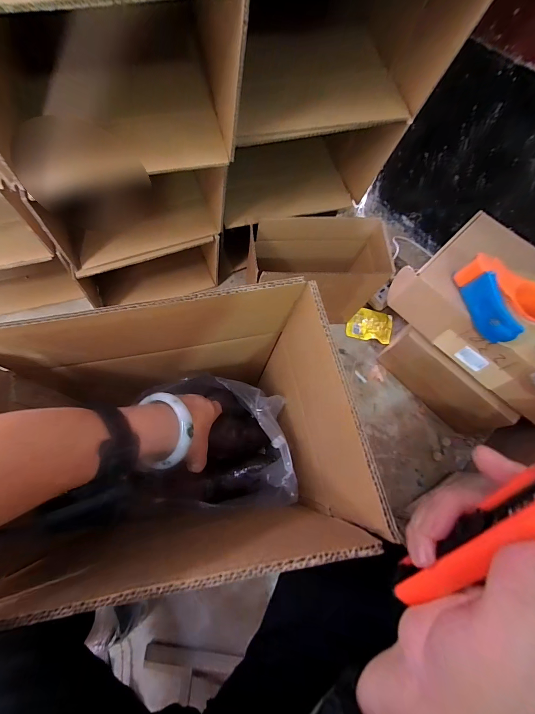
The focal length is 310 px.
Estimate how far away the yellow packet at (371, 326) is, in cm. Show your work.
Edges: (346, 323), (392, 333)
Actual size ≈ 12.1 cm
Size in the image = √((392 - 346)² + (333 - 323)²) = 47 px
Depth = focal length · actual size / size in the image = 310 · 12.1 / 47 = 79.8 cm
